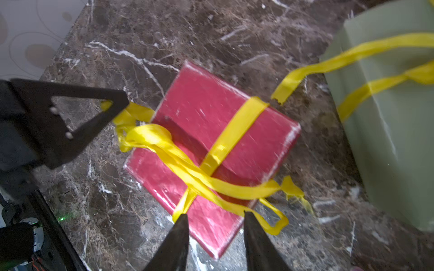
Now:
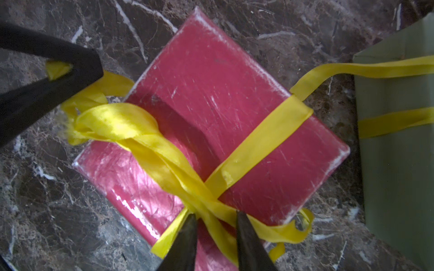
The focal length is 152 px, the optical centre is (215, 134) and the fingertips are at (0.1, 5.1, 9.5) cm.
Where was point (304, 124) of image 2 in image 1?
[262, 114]
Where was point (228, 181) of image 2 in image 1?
[216, 162]
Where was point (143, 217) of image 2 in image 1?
[165, 195]
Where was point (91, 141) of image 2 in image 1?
[133, 150]
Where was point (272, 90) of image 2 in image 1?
[237, 97]
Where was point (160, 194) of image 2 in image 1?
[175, 178]
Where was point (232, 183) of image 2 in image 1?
[219, 163]
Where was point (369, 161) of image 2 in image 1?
[352, 140]
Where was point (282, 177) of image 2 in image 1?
[253, 153]
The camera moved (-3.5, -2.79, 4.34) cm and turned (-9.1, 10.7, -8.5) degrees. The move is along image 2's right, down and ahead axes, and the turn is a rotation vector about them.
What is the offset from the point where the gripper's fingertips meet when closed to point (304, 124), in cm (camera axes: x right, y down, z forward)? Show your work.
Same point in image 1: (262, 114)
Lens distortion: small
Without the rotation = (262, 114) rotated by (9.1, -10.7, 8.5) degrees = (237, 95)
Shift in x = 237 - 304 = -67 px
Pixels from centre = 237 - 215 = 22 px
Depth = (focal length × move right - pixels from centre × move ahead) / shift = (152 × (-3.5) - 22 × 4.34) / (-67) = (-532 - 95.48) / (-67) = -627.48 / (-67) = 9.4 cm
Right of the camera = (x - centre x) × depth / focal length = (304 - 215) × 9.4 / 152 = 5.5 cm
Down from the camera = (y - centre y) × depth / focal length = (124 - 134) × 9.4 / 152 = -0.6 cm
Offset = (right, down, depth) - fingertips = (5.5, -0.6, 9.4) - (0.1, 5.1, 9.5) = (5.4, -5.7, -0.1) cm
Is that point where the fingertips would close? no
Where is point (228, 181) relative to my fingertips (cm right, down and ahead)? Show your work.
Same point in image 1: (216, 162)
Lens distortion: small
Without the rotation = (216, 162) rotated by (9.1, -10.7, 8.5) degrees = (185, 136)
Shift in y = 136 - 181 = -45 px
Pixels from centre = 136 - 134 = 2 px
Depth = (focal length × move down - pixels from centre × move ahead) / shift = (152 × (-2.79) - 2 × 4.34) / (-45) = (-424.08 - 8.68) / (-45) = -432.76 / (-45) = 9.6 cm
Right of the camera ≈ 0.8 cm
Down from the camera ≈ 2.8 cm
Offset = (right, down, depth) - fingertips = (0.8, 2.8, 9.6) - (0.1, 5.1, 9.5) = (0.7, -2.3, 0.1) cm
Is that point where the fingertips would close? no
